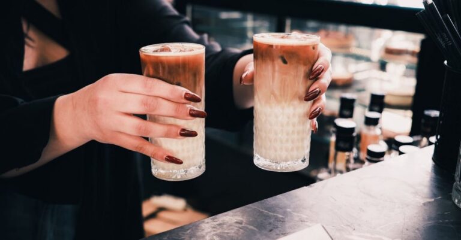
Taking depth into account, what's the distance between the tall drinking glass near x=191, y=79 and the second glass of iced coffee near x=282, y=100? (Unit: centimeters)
Straight line: 10.2 centimeters.

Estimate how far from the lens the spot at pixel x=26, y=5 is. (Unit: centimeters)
The camera is 94.0 centimeters from the spot at pixel x=26, y=5.

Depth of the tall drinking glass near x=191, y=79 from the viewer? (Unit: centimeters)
66.8 centimeters, roughly.

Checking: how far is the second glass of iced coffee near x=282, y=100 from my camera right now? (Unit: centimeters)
Estimated at 68.6 centimeters.

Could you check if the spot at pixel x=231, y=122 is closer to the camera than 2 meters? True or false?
True.

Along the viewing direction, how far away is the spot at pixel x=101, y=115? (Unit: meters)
I'd estimate 0.654 meters.

